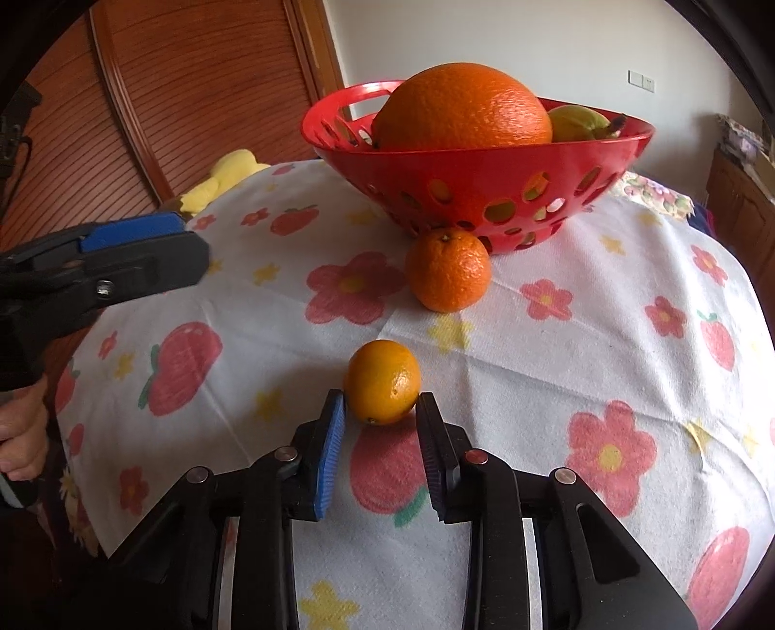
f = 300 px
Operator: Of the yellow plush toy and the mandarin seen at (448, 269), is the yellow plush toy the one that isn't nearer the camera?
Robot: yes
Operator: Reading this photo left to right like a line of text, which comes first, the yellow plush toy or the small orange seen at (383, 381)?
Robot: the yellow plush toy
Operator: If the yellow plush toy were stacked directly on top of the mandarin seen at (448, 269), which way would the yellow plush toy have to shift sideways in the image: right or left?
Robot: right
Operator: Sweeping a ruler's edge top-to-bottom across the picture, which object does it meet first, the mandarin seen at (448, 269) or the small orange seen at (383, 381)?
Robot: the mandarin
